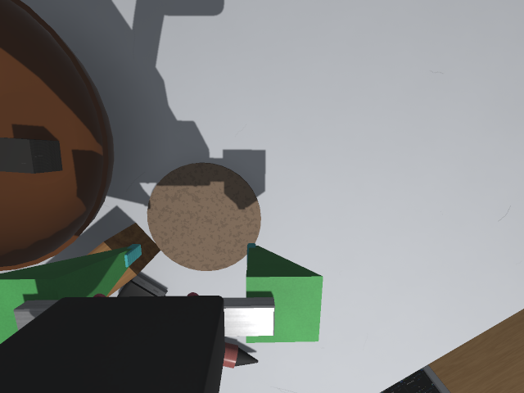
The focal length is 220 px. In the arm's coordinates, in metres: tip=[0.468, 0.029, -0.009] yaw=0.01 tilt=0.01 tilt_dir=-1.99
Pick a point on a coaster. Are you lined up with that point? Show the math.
Coaster: at (204, 216)
Spot straight below the gripper: (209, 225)
Gap right in the image ≈ -0.005 m
Gap up in the image ≈ 0.008 m
Image right, in the arm's axes = (cos(yaw), sin(yaw)) = (cos(0.01), sin(0.01)) = (1.000, 0.010)
Image up, in the arm's axes = (-sin(yaw), cos(yaw)) = (-0.010, 1.000)
Move = gap right × image right + gap up × image up = -0.005 × (1.000, 0.010) + 0.008 × (-0.010, 1.000) = (-0.005, 0.008) m
New position = tip + move = (0.468, 0.029) + (-0.005, 0.008) = (0.463, 0.037) m
Length of the move = √((-0.005)² + 0.008²) = 0.009 m
Lined up (within 0.02 m)? 0.009 < 0.02, so yes
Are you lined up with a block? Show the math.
Block: at (29, 155)
Spot straight below the gripper: (209, 225)
Gap right in the image ≈ -0.119 m
Gap up in the image ≈ 0.059 m
Image right, in the arm's axes = (cos(yaw), sin(yaw)) = (cos(0.01), sin(0.01)) = (1.000, 0.010)
Image up, in the arm's axes = (-sin(yaw), cos(yaw)) = (-0.010, 1.000)
Move = gap right × image right + gap up × image up = -0.119 × (1.000, 0.010) + 0.059 × (-0.010, 1.000) = (-0.120, 0.058) m
New position = tip + move = (0.468, 0.029) + (-0.120, 0.058) = (0.348, 0.087) m
Length of the move = √((-0.120)² + 0.058²) = 0.133 m
Lined up (within 0.02 m)? 0.133 ≥ 0.02, so no
